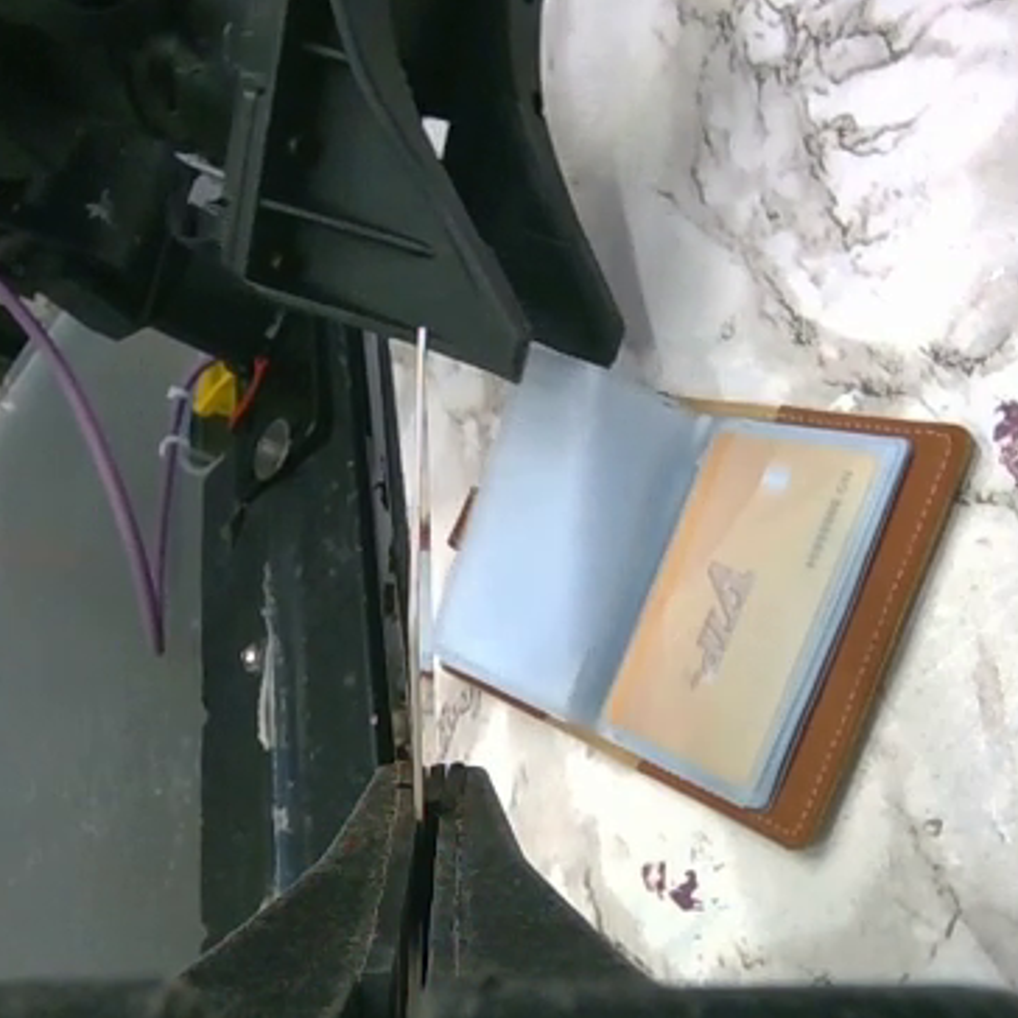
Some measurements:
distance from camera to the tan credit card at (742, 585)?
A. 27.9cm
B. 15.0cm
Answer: A.
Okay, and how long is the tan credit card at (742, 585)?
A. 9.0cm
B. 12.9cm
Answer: A.
